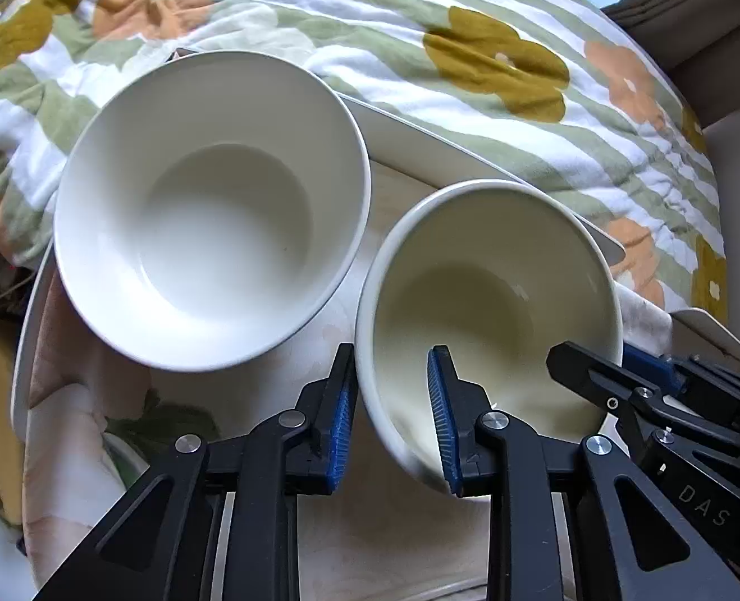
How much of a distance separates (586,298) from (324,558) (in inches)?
7.04

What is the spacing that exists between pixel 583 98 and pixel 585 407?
646 millimetres

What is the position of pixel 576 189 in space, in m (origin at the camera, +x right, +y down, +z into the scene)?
(0.316, -0.165, 0.444)

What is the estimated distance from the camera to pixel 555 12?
1.693 feet

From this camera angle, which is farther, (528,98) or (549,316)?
(528,98)

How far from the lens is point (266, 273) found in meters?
0.149

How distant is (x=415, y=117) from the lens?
39.5cm

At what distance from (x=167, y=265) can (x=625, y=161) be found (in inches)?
28.34

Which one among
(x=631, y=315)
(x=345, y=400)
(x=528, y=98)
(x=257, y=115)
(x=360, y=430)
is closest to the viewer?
(x=345, y=400)

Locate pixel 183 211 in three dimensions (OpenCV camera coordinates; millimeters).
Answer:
(-88, -40, 141)

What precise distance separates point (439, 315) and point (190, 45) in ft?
1.683

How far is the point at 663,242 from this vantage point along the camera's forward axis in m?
0.513

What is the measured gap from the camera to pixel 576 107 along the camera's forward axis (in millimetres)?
480

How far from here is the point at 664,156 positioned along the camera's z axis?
1.852ft

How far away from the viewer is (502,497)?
0.056 meters

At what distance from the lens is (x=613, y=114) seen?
0.513 metres

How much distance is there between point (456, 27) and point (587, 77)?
32.2cm

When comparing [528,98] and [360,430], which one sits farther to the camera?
[528,98]

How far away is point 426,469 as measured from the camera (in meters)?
0.095

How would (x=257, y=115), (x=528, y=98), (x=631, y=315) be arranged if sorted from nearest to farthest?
1. (x=257, y=115)
2. (x=631, y=315)
3. (x=528, y=98)

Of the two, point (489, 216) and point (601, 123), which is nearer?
point (489, 216)

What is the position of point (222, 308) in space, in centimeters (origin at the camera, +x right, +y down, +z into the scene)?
(-6.5, 0.4, 14.2)

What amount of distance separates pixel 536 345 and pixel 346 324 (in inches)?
3.58
